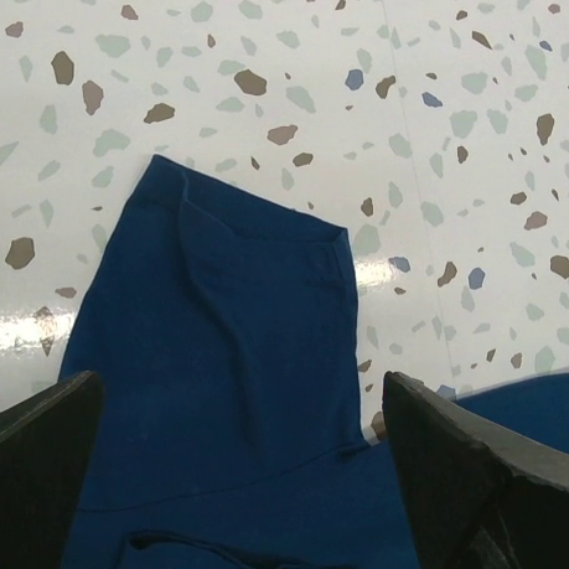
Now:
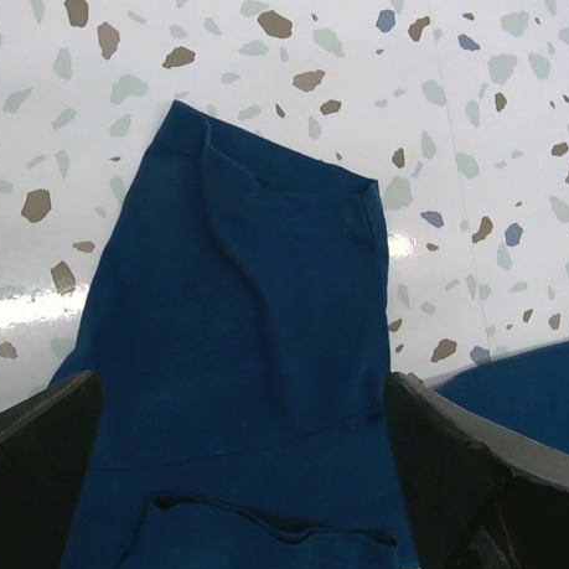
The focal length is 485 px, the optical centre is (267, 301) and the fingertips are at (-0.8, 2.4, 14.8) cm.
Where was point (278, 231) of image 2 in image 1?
[252, 277]
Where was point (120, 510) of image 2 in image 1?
[97, 550]
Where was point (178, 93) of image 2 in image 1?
[158, 147]
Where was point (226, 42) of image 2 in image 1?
[204, 99]
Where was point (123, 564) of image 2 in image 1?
out of view
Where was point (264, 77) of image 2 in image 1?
[240, 131]
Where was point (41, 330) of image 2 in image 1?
[22, 373]
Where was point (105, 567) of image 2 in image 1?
out of view
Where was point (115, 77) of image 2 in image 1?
[99, 131]
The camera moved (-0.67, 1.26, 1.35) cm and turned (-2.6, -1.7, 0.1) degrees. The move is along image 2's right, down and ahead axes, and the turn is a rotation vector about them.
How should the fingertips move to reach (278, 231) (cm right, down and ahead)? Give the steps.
Match in image 1: (252, 277)
Lens distortion: small
Without the rotation = (252, 277) rotated by (2.6, 1.7, -0.1) degrees = (266, 255)
Disparity in y = 255 − 231 = 24 px
Pixels from centre = 255 − 301 = -46 px
Depth = (focal length × move down − pixels from centre × move ahead) ÷ disparity = (485 × 1.26 − (-46) × 1.35) ÷ 24 = (611.1 − (-62.1)) ÷ 24 = 673.2 ÷ 24 = 28.1 cm
Right of the camera = (x − centre x) × depth ÷ focal length = (278 − 267) × 28.1 ÷ 485 = 0.6 cm
Down from the camera = (y − centre y) × depth ÷ focal length = (231 − 301) × 28.1 ÷ 485 = -4.1 cm
From the fingertips = (right, down, depth) − fingertips = (0.6, -4.1, 28.1) − (-0.8, 2.4, 14.8) = (1.4, -6.5, 13.3) cm
Is that point where the fingertips would close? no
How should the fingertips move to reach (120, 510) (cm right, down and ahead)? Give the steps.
Match in image 1: (97, 550)
Lens distortion: small, but the point shifts too little to triangulate reliably
Depth ≈ 25.4 cm
Right of the camera = (x − centre x) × depth ÷ focal length = (120 − 267) × 25.4 ÷ 485 = -7.7 cm
Down from the camera = (y − centre y) × depth ÷ focal length = (510 − 301) × 25.4 ÷ 485 = 10.9 cm
From the fingertips = (right, down, depth) − fingertips = (-7.7, 10.9, 25.4) − (-0.8, 2.4, 14.8) = (-6.9, 8.5, 10.6) cm
Is that point where the fingertips would close? no
